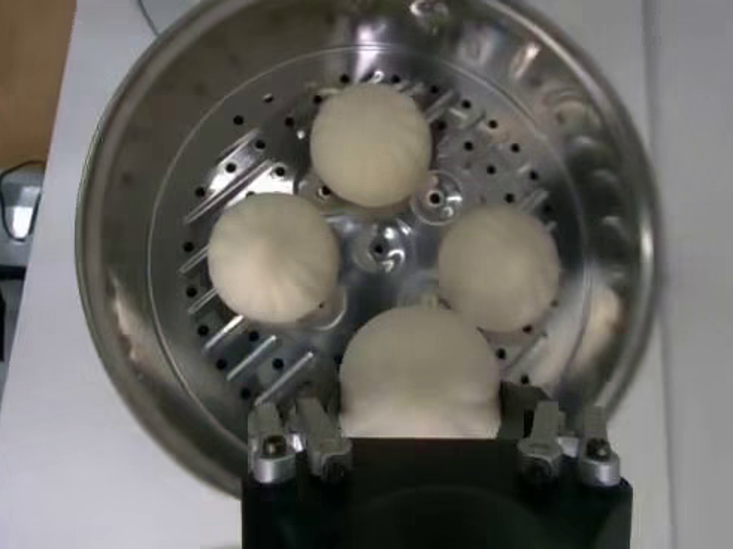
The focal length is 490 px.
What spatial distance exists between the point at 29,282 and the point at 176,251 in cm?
23.0

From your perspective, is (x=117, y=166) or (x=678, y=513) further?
(x=678, y=513)

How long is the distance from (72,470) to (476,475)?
0.41m

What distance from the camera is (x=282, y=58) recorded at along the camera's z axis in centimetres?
32.7

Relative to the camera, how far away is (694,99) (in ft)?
1.60

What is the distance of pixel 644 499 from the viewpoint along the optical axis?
1.398 feet

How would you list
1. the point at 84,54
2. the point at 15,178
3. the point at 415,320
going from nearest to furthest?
1. the point at 415,320
2. the point at 84,54
3. the point at 15,178

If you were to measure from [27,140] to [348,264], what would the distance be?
128.0cm

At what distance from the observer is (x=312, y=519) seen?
0.411 ft

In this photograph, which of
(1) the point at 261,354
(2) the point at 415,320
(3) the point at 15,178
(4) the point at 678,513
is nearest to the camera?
(2) the point at 415,320

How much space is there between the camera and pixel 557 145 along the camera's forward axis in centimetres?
30.4

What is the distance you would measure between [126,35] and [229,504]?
1.496ft

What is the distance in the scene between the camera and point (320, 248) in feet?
0.90

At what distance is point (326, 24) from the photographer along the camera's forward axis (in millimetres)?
315

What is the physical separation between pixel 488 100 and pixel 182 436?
0.27 m

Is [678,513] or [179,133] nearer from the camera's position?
[179,133]

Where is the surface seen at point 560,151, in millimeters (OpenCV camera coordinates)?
(124, -78, 304)

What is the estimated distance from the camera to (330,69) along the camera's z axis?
13.15 inches

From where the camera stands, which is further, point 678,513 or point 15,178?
point 15,178

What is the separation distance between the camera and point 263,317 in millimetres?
274

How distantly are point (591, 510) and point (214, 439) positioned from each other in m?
0.20

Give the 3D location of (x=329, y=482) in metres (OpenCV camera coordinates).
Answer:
(-0.011, 0.060, 0.141)

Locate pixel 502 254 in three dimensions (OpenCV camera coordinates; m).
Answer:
(0.075, -0.011, 0.266)
